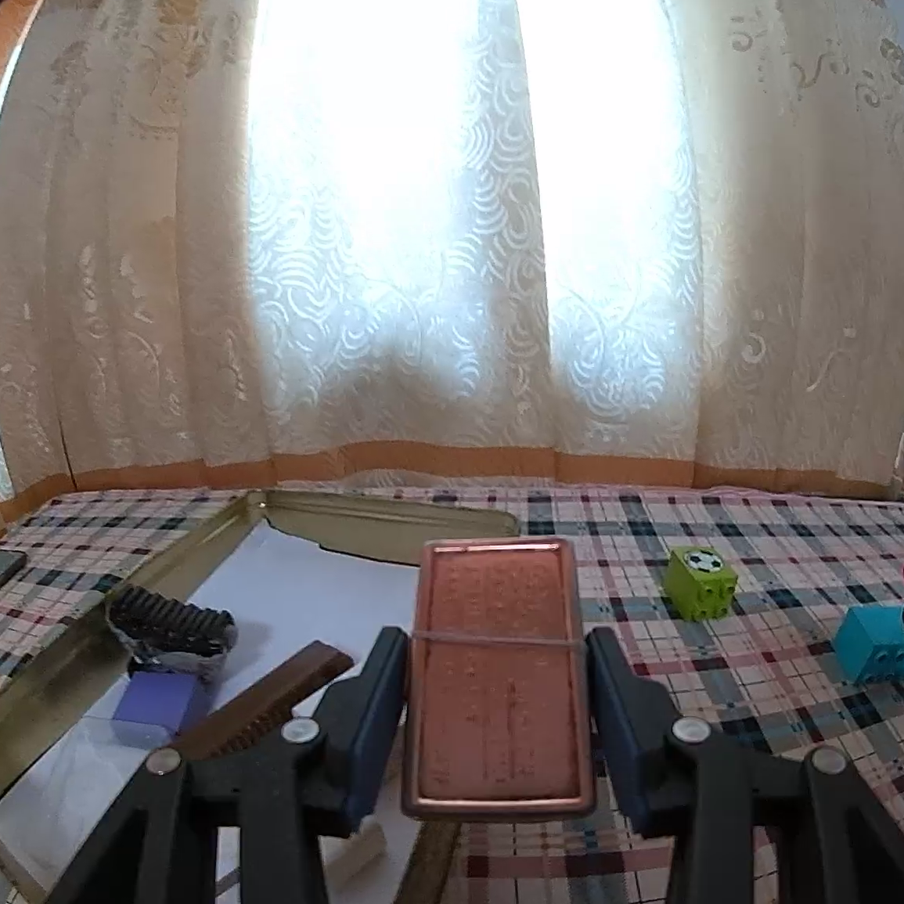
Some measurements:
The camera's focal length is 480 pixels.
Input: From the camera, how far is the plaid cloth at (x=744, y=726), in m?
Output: 0.195 m
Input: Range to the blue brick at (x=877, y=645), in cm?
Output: 19.4 cm
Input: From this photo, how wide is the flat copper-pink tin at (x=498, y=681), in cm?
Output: 4.0 cm
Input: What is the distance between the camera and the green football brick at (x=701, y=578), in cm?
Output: 26.2 cm
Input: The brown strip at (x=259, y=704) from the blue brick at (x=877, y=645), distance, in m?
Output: 0.307 m
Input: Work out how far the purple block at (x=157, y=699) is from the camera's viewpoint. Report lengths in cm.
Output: 16.3 cm
